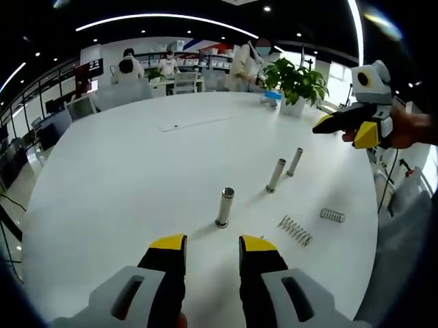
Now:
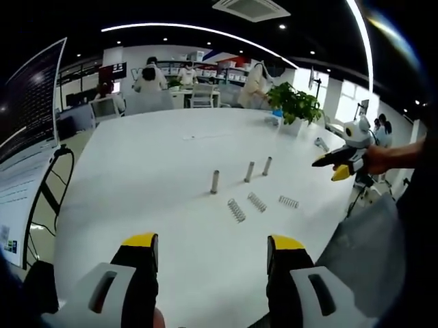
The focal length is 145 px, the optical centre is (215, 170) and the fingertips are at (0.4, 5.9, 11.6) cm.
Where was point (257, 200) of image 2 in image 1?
[295, 228]
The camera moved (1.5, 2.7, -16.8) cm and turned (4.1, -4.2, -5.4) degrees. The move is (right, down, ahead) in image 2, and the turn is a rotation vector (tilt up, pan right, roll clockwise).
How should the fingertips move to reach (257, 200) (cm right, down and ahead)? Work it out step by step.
In image 1: (295, 228)
Lens distortion: too large to triangulate
Depth ≈ 32.2 cm
Right of the camera ≈ 9.9 cm
Down from the camera ≈ 7.1 cm
From the fingertips = (right, down, depth) − fingertips = (9.9, 7.1, 32.2) − (0.4, 5.9, 11.6) = (9.5, 1.2, 20.6) cm
Between the fingers? no
